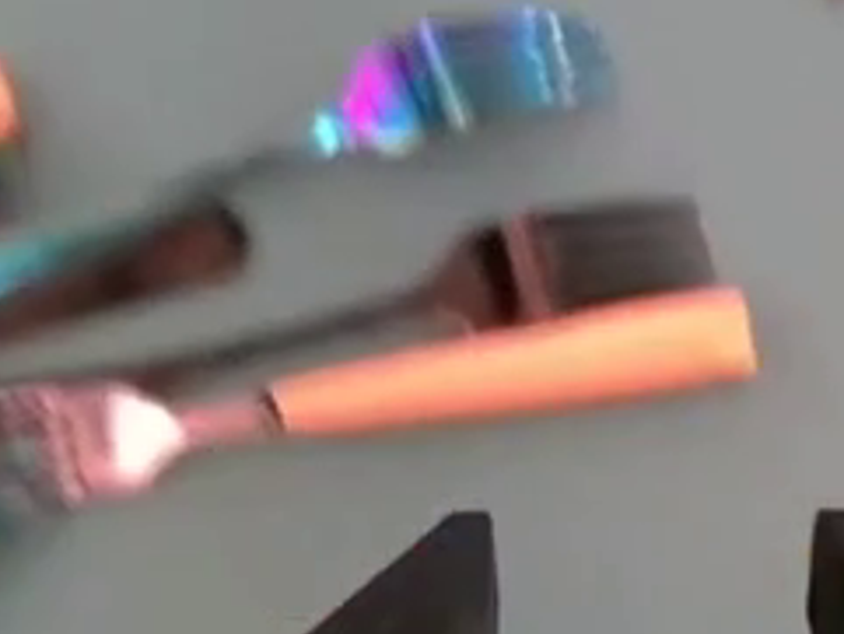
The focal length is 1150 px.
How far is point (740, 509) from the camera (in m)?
0.270
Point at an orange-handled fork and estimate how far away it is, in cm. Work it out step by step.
Position in the image: (467, 369)
Opposite edges: (3, 452), (755, 344)
Size in the image = √((755 − 3)² + (452 − 344)²) = 760 px
True size ≈ 17.9 cm
Distance = focal length × true size / size in the image = 1150 × 17.9 / 760 = 27.1 cm
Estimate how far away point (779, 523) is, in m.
0.270
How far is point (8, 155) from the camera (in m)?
0.288
